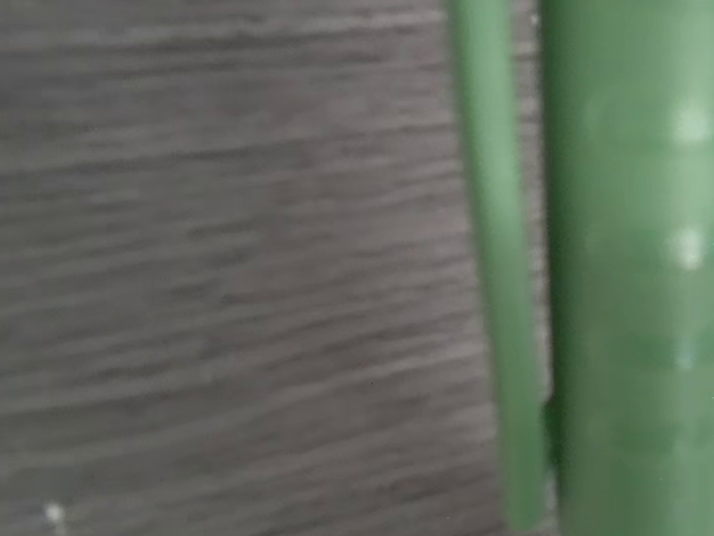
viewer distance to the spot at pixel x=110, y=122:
9.8 cm.
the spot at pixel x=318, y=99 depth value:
9.7 cm.
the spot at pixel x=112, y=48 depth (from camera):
9.7 cm.
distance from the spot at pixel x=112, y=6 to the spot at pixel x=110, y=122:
1.2 cm.
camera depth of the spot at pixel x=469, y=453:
10.1 cm.
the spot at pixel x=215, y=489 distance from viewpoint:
10.2 cm.
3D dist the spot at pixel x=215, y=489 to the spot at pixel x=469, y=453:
3.4 cm.
